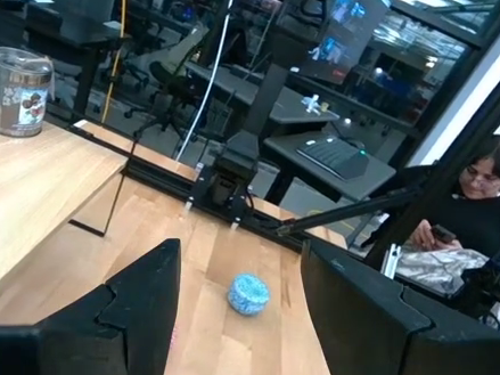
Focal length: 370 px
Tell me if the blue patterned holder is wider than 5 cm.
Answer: Yes.
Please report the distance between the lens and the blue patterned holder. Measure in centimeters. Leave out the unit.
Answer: 56.3
